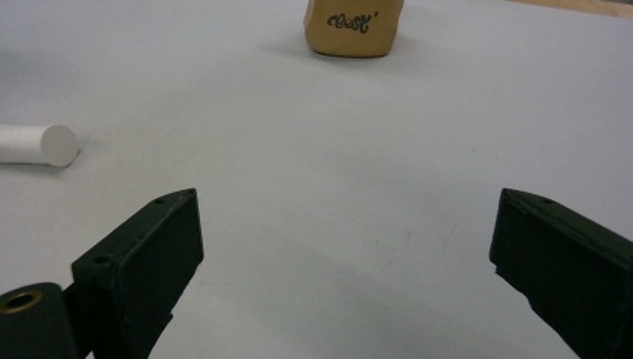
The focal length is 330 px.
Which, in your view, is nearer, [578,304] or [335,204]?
[578,304]

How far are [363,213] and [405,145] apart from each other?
0.195ft

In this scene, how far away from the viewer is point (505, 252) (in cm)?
8.8

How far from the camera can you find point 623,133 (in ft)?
0.676

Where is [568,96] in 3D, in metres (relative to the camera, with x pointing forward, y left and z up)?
(0.233, -0.182, 0.060)

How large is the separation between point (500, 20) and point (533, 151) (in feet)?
0.589

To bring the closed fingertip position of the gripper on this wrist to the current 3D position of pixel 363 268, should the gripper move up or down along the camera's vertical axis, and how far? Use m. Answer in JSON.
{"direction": "down", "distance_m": 0.037}

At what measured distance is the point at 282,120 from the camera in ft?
0.754

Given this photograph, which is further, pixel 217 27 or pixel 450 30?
pixel 217 27

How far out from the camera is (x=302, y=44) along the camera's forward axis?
0.296 meters

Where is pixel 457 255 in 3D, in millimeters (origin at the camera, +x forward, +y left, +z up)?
(159, -70, -37)

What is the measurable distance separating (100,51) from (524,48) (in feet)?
1.264

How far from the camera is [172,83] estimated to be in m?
0.266

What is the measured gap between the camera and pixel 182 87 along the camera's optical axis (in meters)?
0.261

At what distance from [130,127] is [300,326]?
0.187m

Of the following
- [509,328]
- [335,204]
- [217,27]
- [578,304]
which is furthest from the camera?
[217,27]

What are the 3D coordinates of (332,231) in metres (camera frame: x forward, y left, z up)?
(0.171, -0.009, -0.027)

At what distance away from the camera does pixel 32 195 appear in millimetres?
196

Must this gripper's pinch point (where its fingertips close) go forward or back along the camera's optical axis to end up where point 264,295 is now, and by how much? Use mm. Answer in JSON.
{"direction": "forward", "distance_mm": 39}

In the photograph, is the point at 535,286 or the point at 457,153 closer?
the point at 535,286

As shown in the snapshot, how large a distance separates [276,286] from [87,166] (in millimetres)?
154

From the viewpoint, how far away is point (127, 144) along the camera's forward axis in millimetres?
222

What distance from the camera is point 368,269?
15.7 centimetres

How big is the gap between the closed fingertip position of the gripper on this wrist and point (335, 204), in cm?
7.0

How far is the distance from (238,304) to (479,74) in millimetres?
241

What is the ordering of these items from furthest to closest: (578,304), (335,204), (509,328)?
1. (335,204)
2. (509,328)
3. (578,304)

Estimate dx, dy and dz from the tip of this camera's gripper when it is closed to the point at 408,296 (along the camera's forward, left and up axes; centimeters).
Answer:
(3.5, -3.3, -4.7)
